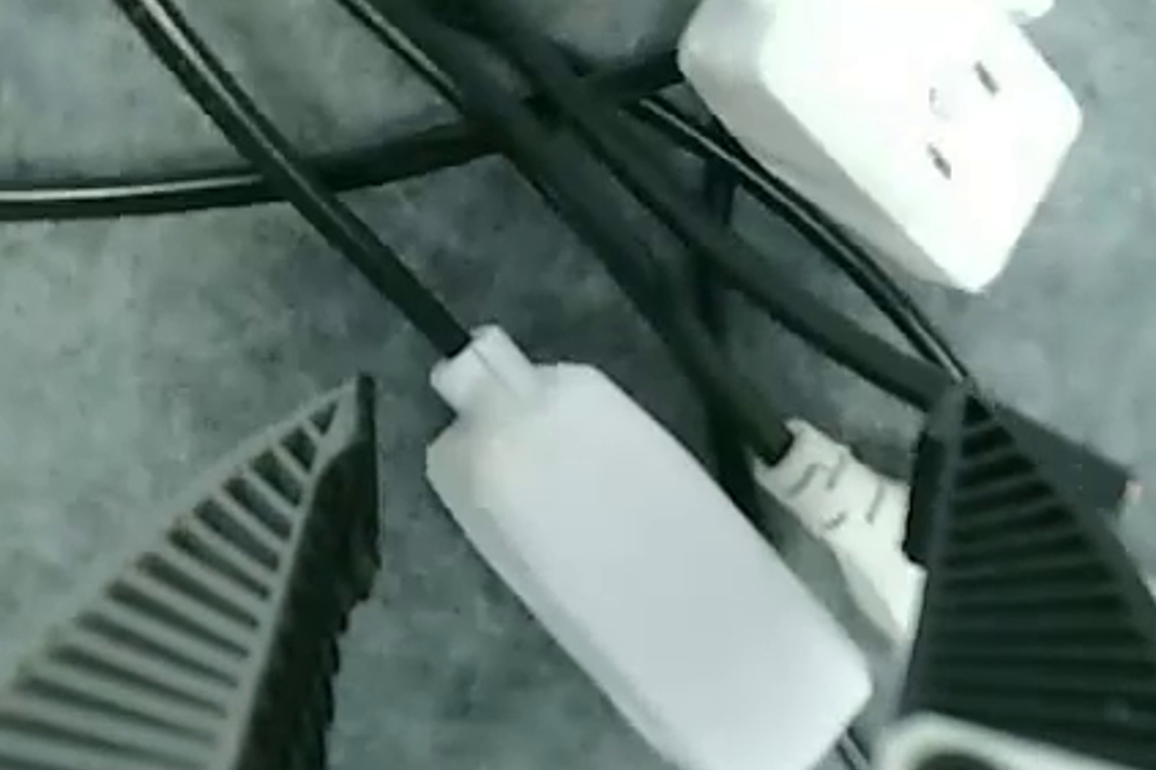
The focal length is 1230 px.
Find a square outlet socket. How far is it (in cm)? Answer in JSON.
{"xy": [884, 80], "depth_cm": 13.6}
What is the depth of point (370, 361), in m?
0.141
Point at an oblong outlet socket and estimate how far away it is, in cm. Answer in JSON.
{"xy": [638, 574], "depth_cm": 12.3}
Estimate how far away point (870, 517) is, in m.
0.142
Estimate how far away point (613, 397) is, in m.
0.125
